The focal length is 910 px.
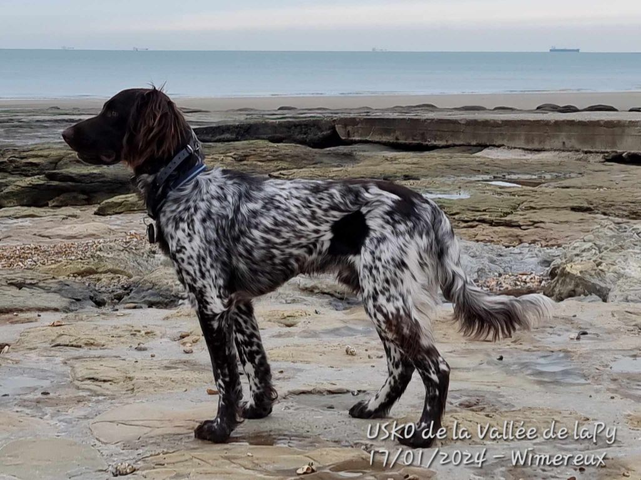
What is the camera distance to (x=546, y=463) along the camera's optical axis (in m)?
4.16

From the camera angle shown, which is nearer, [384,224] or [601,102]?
[384,224]

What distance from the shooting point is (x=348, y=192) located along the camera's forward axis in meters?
4.73

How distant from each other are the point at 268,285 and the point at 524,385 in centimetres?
171

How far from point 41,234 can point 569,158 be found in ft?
29.7

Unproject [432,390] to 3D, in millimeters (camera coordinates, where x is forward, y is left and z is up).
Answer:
(4539, -559, -752)

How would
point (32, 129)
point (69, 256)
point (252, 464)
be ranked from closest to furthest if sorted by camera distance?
point (252, 464) < point (69, 256) < point (32, 129)

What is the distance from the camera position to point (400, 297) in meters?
4.52

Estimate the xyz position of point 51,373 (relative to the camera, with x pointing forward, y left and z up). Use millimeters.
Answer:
(5719, 1696, -841)

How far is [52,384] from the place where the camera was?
18.0ft

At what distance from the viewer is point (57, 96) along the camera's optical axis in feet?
176

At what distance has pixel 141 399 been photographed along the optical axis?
205 inches

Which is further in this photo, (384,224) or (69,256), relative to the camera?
(69,256)

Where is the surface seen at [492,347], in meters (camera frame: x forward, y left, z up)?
(6.19, -1.18, -0.74)

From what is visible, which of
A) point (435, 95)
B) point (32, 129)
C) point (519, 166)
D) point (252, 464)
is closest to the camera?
point (252, 464)

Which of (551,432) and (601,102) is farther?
(601,102)

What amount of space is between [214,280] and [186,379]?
1202mm

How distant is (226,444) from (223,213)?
1.18 meters

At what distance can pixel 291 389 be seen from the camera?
5.43 meters

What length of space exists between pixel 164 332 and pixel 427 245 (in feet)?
9.30

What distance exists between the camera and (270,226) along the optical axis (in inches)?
185

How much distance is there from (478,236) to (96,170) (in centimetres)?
784

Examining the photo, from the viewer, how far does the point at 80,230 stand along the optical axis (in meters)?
11.3
